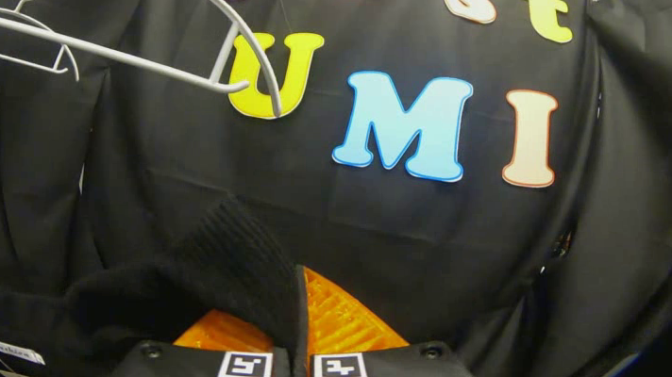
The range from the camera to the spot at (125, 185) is 77 centimeters.
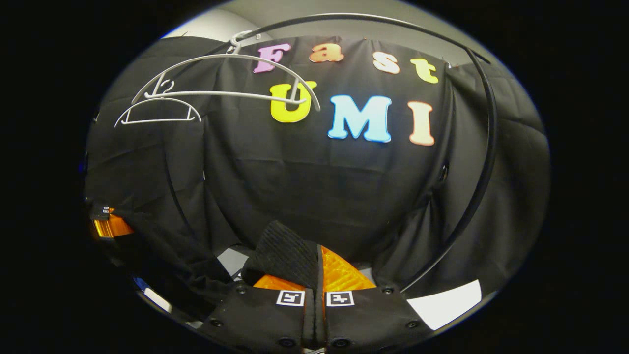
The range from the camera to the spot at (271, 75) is 79 centimeters.
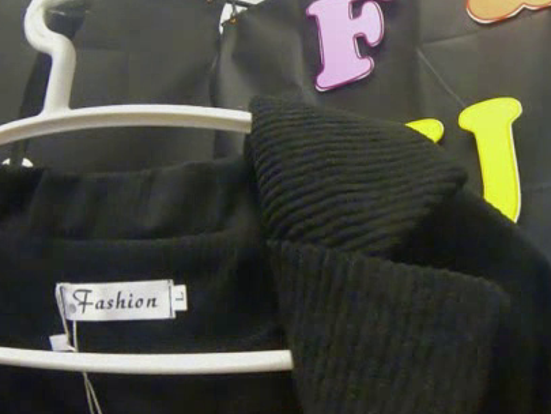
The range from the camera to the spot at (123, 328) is 15 centimeters.
